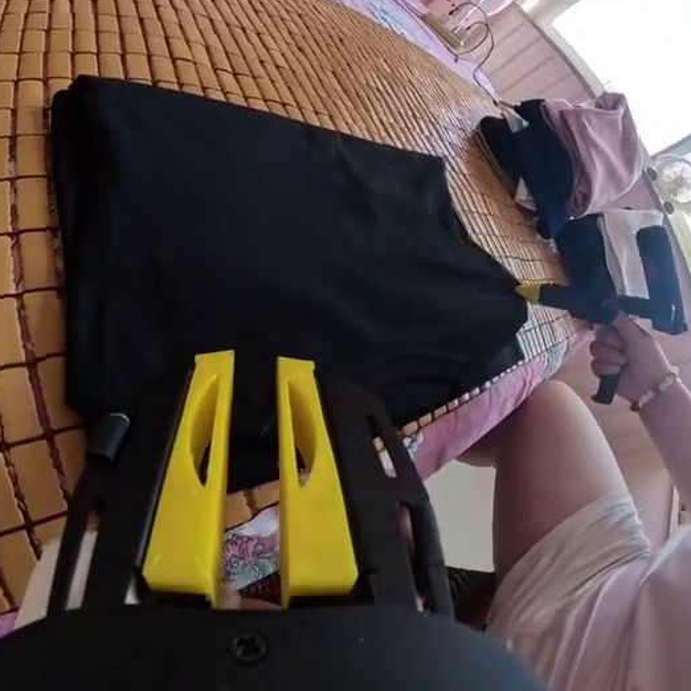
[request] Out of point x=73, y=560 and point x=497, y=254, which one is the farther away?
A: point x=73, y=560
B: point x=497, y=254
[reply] B
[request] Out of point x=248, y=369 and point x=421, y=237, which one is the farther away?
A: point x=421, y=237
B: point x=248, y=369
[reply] A
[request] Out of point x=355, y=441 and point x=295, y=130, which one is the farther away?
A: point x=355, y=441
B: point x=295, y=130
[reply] B
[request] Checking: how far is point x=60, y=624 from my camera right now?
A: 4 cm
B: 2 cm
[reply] A
